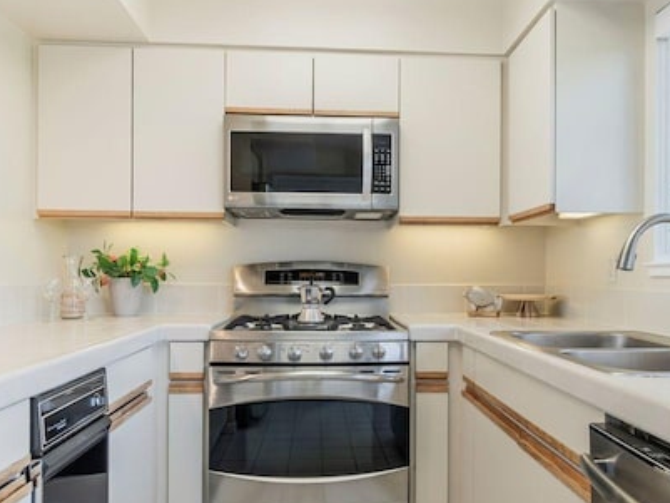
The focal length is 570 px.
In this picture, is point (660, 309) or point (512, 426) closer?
point (512, 426)

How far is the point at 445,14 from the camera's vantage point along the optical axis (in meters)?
2.53

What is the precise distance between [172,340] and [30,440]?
38.6 inches

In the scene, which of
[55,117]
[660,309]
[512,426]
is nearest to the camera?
[512,426]

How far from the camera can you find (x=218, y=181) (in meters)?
2.46

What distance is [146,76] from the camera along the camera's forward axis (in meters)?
2.47

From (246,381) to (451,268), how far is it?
1220mm

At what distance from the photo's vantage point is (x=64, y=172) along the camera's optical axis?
244 centimetres

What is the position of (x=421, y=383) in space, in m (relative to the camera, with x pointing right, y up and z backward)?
(0.33, -0.51, -2.16)

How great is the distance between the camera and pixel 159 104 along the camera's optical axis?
2.47m

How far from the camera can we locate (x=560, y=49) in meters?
2.04

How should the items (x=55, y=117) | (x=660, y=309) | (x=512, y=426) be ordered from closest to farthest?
(x=512, y=426)
(x=660, y=309)
(x=55, y=117)

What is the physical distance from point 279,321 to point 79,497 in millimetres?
1153

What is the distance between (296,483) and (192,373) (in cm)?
55

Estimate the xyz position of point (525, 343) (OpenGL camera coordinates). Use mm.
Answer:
(546, -264, -1611)

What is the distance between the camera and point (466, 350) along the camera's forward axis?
2059mm

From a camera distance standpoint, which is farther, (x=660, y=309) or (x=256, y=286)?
(x=256, y=286)

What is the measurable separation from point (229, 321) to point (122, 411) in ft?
2.30

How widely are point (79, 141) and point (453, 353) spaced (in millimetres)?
1755

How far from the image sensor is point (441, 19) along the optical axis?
2.53 metres

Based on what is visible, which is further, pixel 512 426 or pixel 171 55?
pixel 171 55

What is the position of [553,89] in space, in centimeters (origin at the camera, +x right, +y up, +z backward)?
(77, 57, -203)

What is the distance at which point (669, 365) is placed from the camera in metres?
1.52
